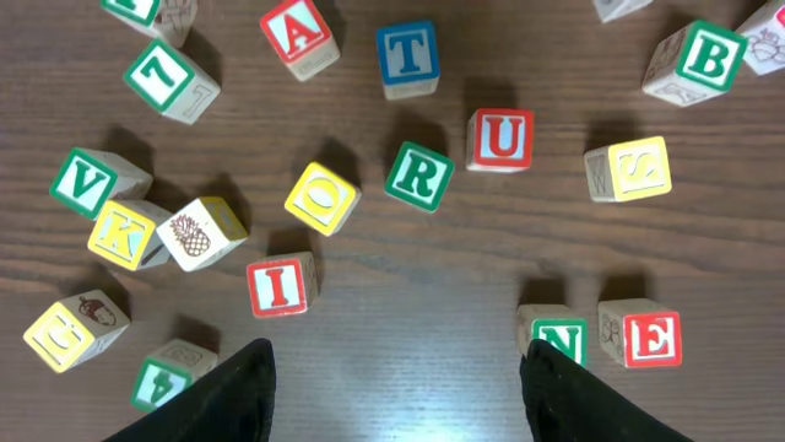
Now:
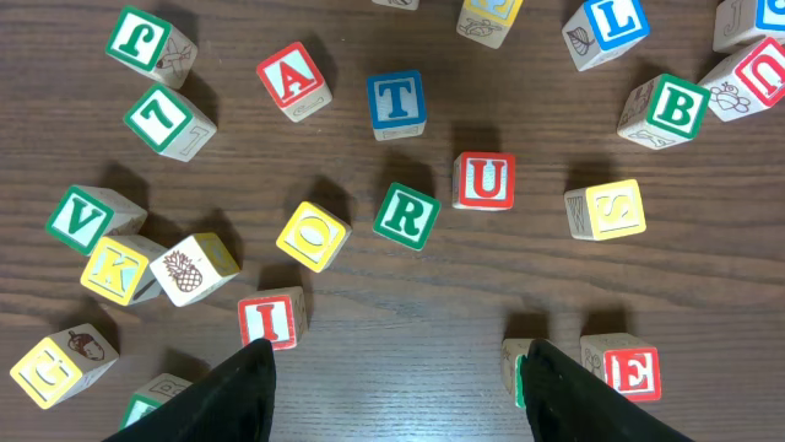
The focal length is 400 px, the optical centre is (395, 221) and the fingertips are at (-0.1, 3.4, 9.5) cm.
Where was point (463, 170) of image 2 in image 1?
[478, 128]
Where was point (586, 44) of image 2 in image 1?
out of view
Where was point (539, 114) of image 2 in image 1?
[558, 70]
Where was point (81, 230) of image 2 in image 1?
[85, 194]
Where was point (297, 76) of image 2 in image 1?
[303, 30]
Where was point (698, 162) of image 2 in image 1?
[729, 119]
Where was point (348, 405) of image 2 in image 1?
[360, 371]
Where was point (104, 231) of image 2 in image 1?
[109, 195]
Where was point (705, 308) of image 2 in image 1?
[730, 273]
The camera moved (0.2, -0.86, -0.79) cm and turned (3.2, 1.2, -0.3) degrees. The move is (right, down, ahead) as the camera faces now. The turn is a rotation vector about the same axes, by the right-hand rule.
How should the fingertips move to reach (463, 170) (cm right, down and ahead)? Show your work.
Match in image 1: (478, 128)
Lens distortion: small
Corrected for the turn = (478, 128) rotated by (-3.2, -1.2, 0.3) degrees = (469, 152)
Shift in y = 152 − 170 = -18 px
Pixels from centre = 152 − 221 = -69 px
Depth = (focal length × move down − pixels from centre × move ahead) / shift = (400 × (-0.86) − (-69) × (-0.79)) / (-18) = (-344 − 54.51) / (-18) = -398.51 / (-18) = 22.1 cm
Right of the camera = (x − centre x) × depth / focal length = (463 − 395) × 22.1 / 400 = 3.8 cm
Down from the camera = (y − centre y) × depth / focal length = (170 − 221) × 22.1 / 400 = -2.8 cm
From the fingertips = (right, down, depth) − fingertips = (3.8, -2.8, 22.1) − (-0.1, 3.4, 9.5) = (3.9, -6.2, 12.6) cm
Between the fingers? no
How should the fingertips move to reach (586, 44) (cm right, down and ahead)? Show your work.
Match in image 1: out of view, so can't triangulate
Depth by eye ≈ 23.0 cm
Right of the camera ≈ 11.1 cm
Down from the camera ≈ -10.3 cm
From the fingertips = (right, down, depth) − fingertips = (11.1, -10.3, 23.0) − (-0.1, 3.4, 9.5) = (11.2, -13.7, 13.5) cm
Between the fingers? no
